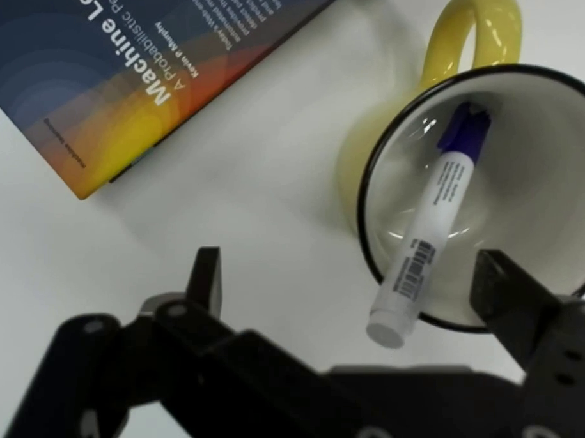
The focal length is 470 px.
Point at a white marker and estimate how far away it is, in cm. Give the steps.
Position in the image: (432, 214)
Opposite edges: (411, 219), (449, 233)
Apparent size = sqrt((449 - 411)^2 + (233 - 219)^2) = 40 px
Real size ≈ 1.4 cm
Distance = focal length * real size / apparent size = 470 * 1.4 / 40 = 16.4 cm
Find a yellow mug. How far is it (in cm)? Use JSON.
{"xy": [566, 143], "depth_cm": 17.7}
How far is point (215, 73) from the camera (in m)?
0.193
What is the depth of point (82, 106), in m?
0.197
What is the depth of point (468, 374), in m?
0.097
